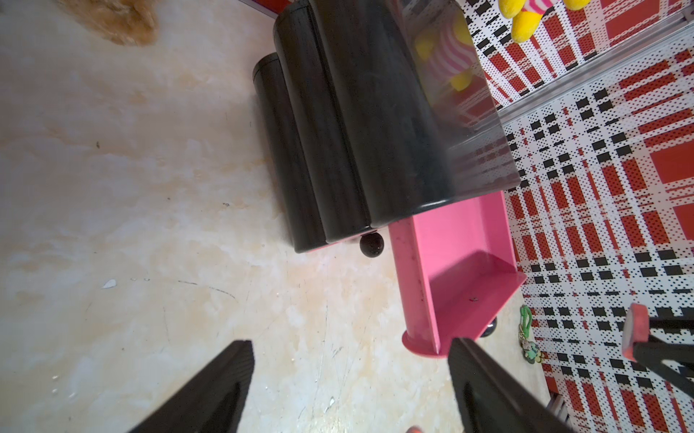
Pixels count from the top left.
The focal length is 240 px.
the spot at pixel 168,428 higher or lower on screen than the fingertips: Lower.
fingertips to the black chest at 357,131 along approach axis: 11 centimeters.
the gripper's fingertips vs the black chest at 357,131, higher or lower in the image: Lower.
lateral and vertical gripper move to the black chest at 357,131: Right by 1 centimeter, up by 6 centimeters.
